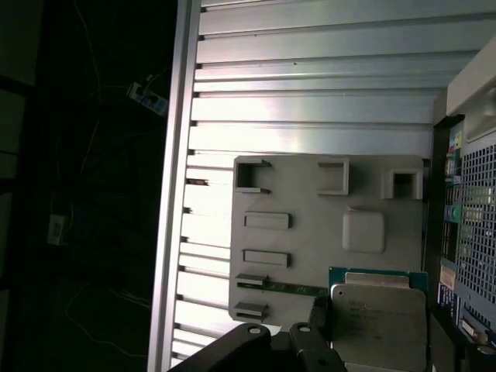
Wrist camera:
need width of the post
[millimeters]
around 27 millimeters
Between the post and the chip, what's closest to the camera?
the chip
